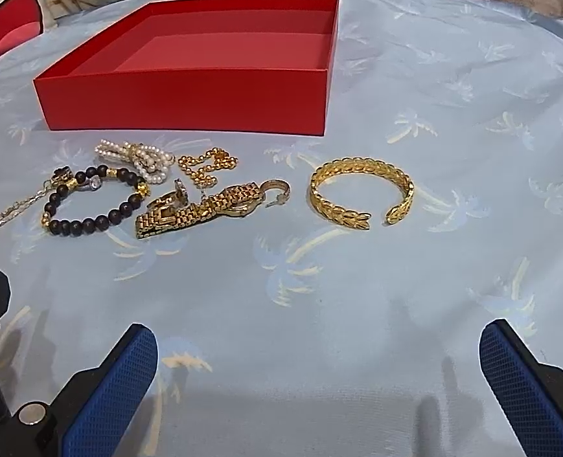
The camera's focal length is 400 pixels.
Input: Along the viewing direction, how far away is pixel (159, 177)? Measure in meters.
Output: I'd say 0.239 meters.
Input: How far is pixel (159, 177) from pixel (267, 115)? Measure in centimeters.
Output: The distance is about 8.5 centimeters.
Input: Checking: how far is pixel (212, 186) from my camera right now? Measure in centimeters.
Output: Close to 23.6 centimeters.
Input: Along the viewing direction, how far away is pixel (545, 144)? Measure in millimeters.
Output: Estimated at 264 millimeters.
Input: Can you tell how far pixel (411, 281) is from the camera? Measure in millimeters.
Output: Roughly 178 millimeters.
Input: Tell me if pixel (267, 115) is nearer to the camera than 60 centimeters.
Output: Yes.
